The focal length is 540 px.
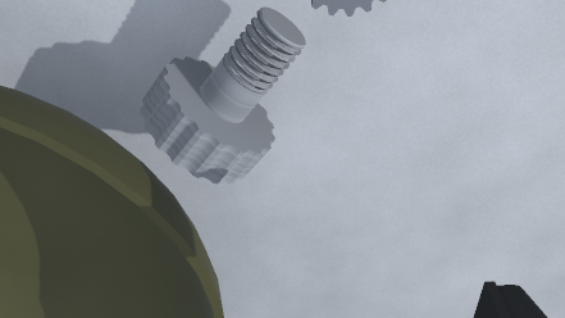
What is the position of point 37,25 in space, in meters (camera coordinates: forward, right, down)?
(0.164, -0.075, -0.041)

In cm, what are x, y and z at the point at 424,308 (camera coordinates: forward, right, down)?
(23.6, 6.1, 6.4)

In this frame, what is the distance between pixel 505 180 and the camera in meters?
0.20

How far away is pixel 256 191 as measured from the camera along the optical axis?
0.657ft

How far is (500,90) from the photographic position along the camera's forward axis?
0.17 meters

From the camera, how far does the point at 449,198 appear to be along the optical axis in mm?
200

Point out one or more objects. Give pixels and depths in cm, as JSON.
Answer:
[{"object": "bolt", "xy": [222, 103], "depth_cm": 14.8}, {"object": "bowl", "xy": [23, 240], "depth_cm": 21.1}]

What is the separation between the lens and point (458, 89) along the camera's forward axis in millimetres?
175

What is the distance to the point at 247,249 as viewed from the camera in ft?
0.71

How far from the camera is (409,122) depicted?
0.18 meters

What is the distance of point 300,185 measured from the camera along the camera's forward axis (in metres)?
0.20
